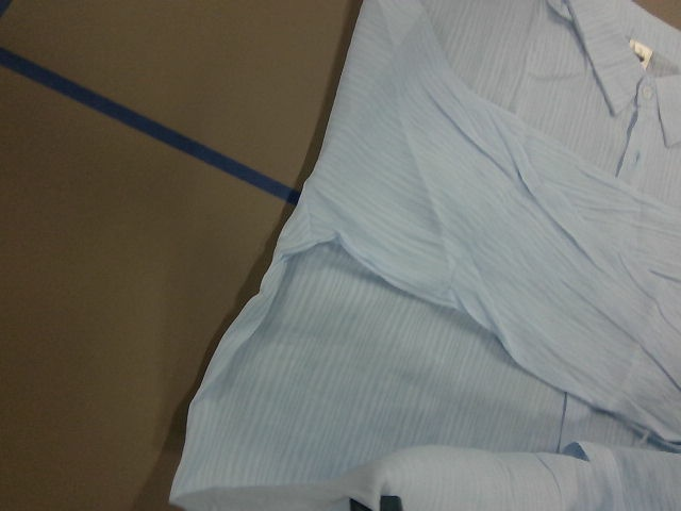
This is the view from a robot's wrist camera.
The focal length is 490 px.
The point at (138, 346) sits 11.6 inches from the camera.
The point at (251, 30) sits 13.5 inches from the camera.
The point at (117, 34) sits 12.3 inches from the camera.
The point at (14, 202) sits 11.2 inches from the camera.
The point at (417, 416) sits 13.5 inches from the camera.
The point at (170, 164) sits 12.3 inches from the camera.
